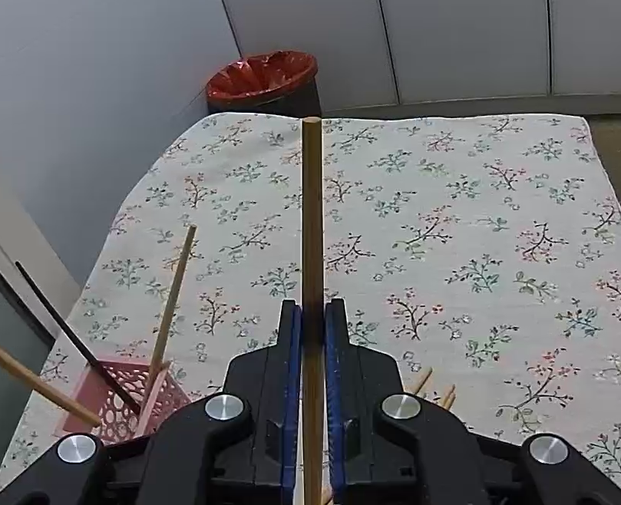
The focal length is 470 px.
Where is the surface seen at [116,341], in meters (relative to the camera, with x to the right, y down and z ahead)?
(-0.212, 0.101, 0.484)

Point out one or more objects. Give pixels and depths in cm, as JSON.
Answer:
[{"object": "floral tablecloth", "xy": [469, 235], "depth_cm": 46.9}]

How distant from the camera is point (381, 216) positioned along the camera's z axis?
524 mm

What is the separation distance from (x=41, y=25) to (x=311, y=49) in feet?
2.299

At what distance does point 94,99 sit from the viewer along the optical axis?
72.2 centimetres

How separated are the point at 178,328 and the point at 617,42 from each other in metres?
1.116

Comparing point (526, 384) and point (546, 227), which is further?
point (546, 227)

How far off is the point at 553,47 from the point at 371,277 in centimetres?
86.4

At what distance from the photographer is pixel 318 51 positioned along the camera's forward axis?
1.116 metres

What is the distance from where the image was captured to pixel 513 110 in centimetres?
107.7

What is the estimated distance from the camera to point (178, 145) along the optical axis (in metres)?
0.694

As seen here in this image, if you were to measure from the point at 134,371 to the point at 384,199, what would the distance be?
1.107ft

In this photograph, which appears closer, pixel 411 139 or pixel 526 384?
pixel 526 384

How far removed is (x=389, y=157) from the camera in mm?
594

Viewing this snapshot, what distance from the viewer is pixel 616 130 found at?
1.003 m

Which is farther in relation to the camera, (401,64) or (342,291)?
(401,64)

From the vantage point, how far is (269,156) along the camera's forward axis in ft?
2.175

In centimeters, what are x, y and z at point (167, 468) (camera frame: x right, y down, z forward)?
(-2.2, 3.4, 6.5)
